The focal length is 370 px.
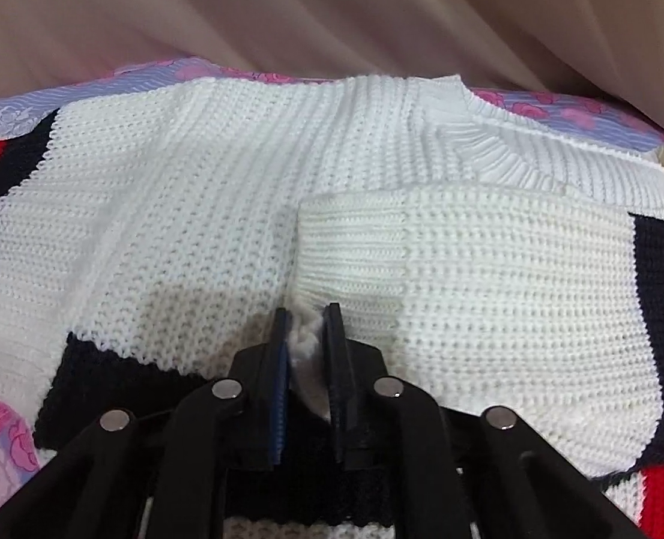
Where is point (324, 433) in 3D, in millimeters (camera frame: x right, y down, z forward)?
(-2, 52, 109)

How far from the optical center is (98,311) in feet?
0.396

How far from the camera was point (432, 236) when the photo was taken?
12.7 cm

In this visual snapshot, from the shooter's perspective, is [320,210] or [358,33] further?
[358,33]

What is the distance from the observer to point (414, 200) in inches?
5.17

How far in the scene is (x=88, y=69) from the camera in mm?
260

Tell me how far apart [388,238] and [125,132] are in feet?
0.481

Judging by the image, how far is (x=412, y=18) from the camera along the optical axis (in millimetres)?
210

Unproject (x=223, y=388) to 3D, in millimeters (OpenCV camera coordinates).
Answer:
(-24, 28, 79)

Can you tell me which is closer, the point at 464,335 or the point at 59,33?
the point at 464,335

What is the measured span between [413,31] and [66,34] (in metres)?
0.308

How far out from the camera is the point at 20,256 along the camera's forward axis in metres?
0.126

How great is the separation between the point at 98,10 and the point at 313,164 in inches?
10.16

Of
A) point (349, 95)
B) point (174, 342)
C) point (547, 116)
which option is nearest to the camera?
point (174, 342)

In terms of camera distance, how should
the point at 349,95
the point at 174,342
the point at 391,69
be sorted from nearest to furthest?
the point at 174,342 < the point at 349,95 < the point at 391,69

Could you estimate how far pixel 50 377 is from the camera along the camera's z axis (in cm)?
10.5

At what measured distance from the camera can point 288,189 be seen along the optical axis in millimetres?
149

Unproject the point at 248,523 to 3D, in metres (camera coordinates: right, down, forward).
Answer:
(-0.024, 0.081, 0.094)

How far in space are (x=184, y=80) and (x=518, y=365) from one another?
29.4cm

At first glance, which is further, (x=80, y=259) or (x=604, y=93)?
(x=604, y=93)

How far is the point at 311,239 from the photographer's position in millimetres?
135

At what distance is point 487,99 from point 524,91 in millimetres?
47

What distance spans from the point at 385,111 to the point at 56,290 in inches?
6.87
